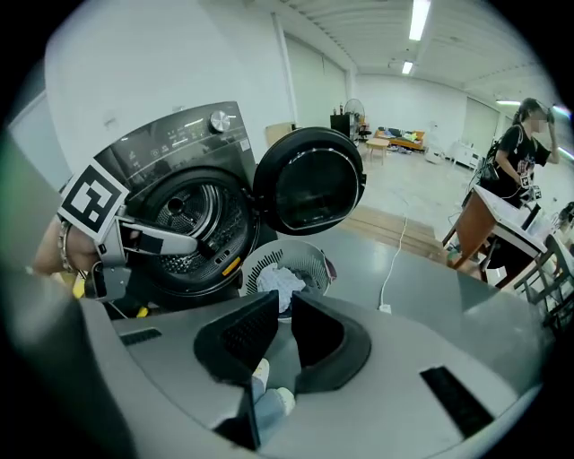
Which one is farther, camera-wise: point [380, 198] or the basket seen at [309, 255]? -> point [380, 198]
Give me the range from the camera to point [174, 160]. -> about 25.8 cm
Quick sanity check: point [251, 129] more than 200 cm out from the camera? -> no
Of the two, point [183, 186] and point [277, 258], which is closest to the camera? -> point [183, 186]
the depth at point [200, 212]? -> about 80.2 cm
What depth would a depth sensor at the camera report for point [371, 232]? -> about 102.9 cm
